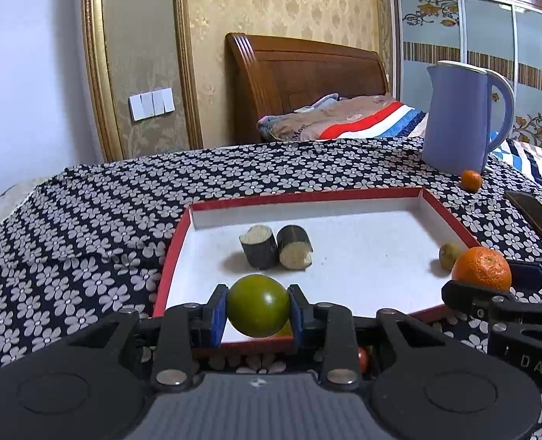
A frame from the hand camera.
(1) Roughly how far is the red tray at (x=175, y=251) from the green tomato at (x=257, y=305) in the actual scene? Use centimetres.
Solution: I get 17.5 cm.
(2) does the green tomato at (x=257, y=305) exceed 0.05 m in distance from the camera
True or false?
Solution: true
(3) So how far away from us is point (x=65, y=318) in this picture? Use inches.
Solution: It's about 9.1 in away.
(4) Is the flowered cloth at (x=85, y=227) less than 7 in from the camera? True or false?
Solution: false
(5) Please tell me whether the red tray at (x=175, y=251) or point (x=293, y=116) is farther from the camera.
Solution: Farther: point (x=293, y=116)
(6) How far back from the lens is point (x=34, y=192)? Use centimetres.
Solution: 52.1 cm.
